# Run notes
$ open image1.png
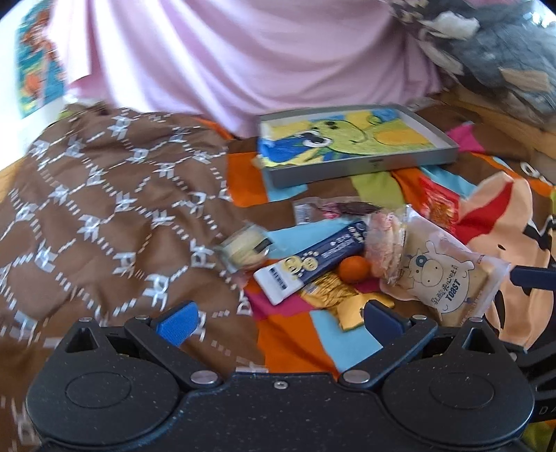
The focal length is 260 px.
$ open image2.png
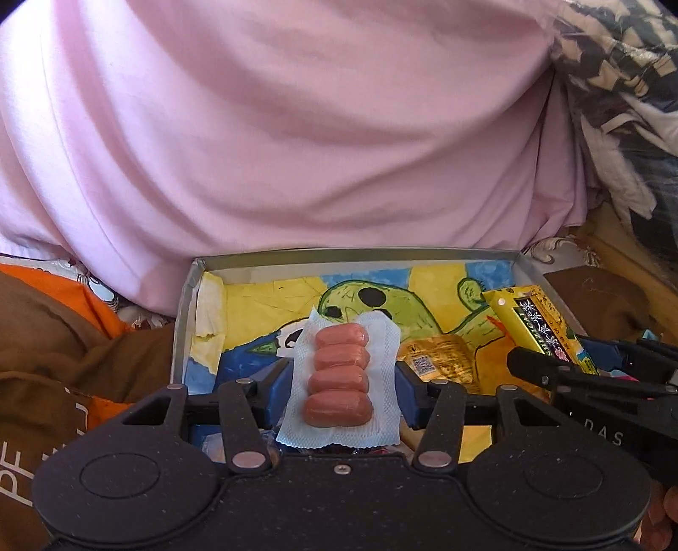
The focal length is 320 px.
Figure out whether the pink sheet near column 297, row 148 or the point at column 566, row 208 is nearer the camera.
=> pink sheet near column 297, row 148
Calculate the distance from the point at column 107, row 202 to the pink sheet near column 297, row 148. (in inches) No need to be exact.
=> 7
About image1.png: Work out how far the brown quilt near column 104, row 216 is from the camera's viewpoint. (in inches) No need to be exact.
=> 11
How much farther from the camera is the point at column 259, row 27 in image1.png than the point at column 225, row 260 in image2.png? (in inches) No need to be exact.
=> 7
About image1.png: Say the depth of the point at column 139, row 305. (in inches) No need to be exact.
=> 8
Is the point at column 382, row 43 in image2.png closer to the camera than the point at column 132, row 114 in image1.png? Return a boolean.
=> True
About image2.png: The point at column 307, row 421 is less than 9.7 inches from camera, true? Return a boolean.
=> True
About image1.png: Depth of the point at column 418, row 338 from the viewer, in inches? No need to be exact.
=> 3
